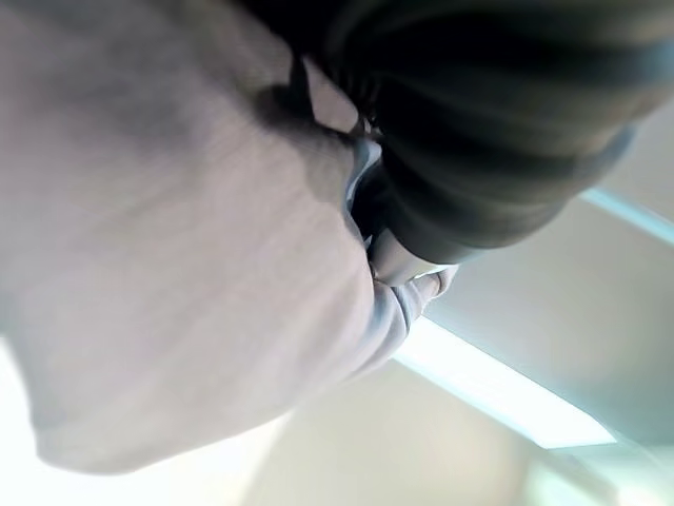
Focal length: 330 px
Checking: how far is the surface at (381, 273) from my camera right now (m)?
0.106m.
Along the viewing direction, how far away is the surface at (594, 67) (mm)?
49mm.
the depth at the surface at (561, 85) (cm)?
5.1cm.
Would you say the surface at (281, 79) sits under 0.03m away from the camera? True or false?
False.
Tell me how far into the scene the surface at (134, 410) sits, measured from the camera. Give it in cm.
6.7cm.
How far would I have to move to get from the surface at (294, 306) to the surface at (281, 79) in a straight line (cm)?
5.2cm.
